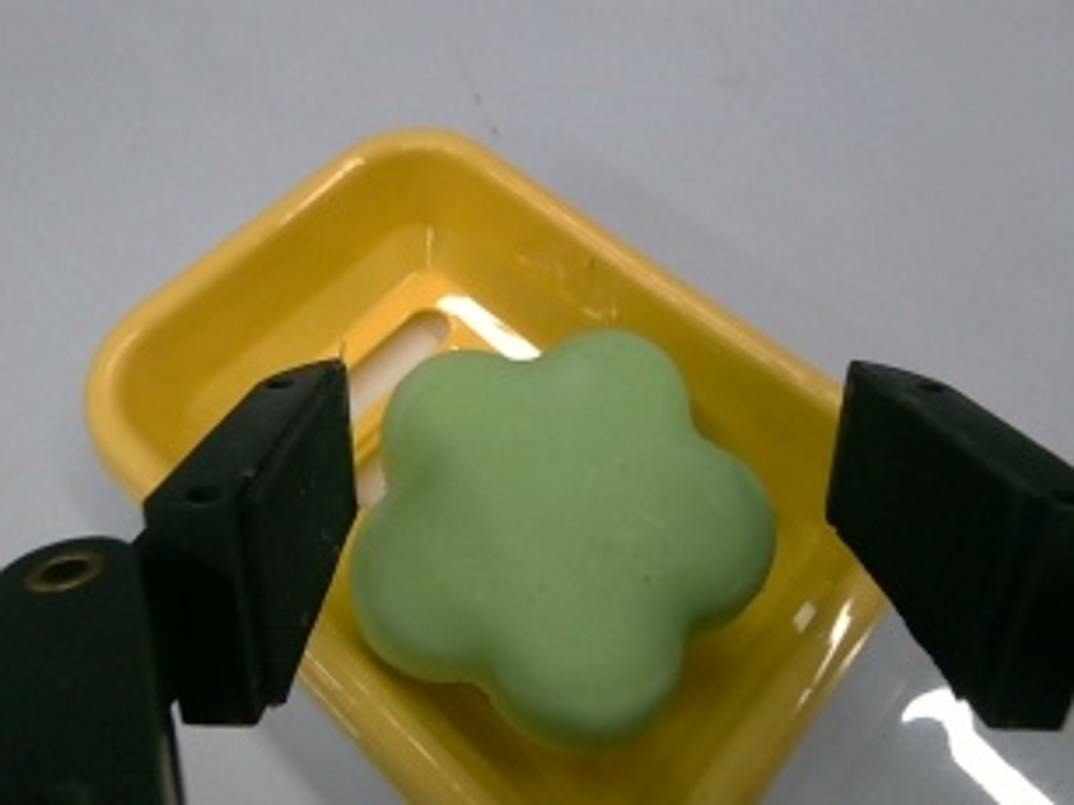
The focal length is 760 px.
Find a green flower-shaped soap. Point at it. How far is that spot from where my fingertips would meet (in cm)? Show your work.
Where the fingertips would meet: pixel (587, 429), depth ≈ 11.2 cm
Green flower-shaped soap: pixel (568, 530), depth ≈ 10.8 cm
Forward = object depth - fingertip depth = 10.8 - 11.2 = -0.4 cm
Right of the fingertips ≈ -0.3 cm
Down from the fingertips ≈ 1.4 cm
Total distance = √(forward² + right² + down²) = √((-0.4)² + (-0.3)² + 1.4²) = 1.5 cm
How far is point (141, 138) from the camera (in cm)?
20.9
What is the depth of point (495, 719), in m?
0.115
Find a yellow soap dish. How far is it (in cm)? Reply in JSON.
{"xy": [316, 250], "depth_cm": 15.6}
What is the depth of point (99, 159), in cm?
20.6
